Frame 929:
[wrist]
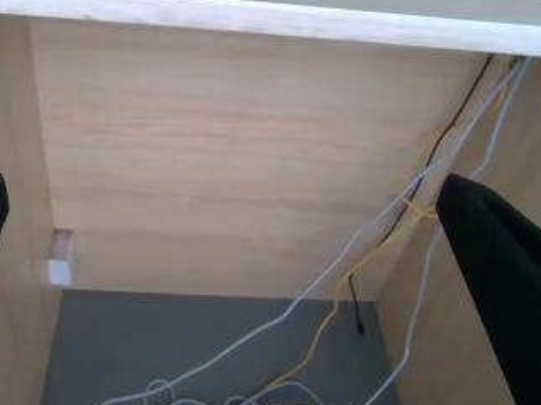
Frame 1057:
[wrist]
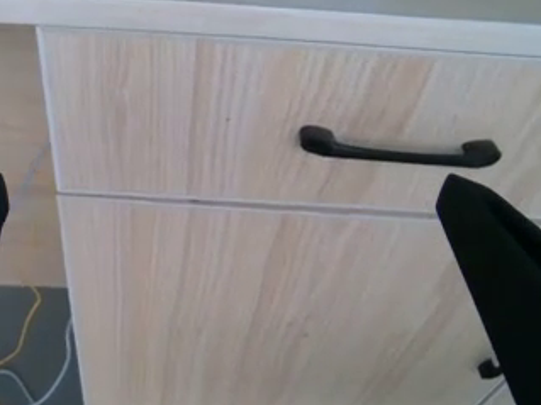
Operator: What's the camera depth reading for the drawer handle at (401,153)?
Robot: The drawer handle at (401,153) sits about 0.38 metres away.
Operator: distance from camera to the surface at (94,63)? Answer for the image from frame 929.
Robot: It's 0.86 metres away.
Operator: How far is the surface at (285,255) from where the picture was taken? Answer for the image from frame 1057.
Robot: Its depth is about 0.46 metres.
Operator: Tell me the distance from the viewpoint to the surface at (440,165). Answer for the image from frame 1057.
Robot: 0.38 metres or so.
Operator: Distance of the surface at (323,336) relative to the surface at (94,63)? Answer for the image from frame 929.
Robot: Approximately 0.77 metres.
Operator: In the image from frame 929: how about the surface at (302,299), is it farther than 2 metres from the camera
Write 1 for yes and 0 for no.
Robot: 0
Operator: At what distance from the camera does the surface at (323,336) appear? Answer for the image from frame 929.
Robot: Looks like 1.29 metres.
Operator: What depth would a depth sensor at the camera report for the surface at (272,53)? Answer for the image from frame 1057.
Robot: It's 0.33 metres away.
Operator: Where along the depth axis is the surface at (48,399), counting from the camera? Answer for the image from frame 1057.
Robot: Somewhere near 1.08 metres.
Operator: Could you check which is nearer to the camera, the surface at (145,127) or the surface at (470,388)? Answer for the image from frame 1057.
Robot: The surface at (145,127), I think.
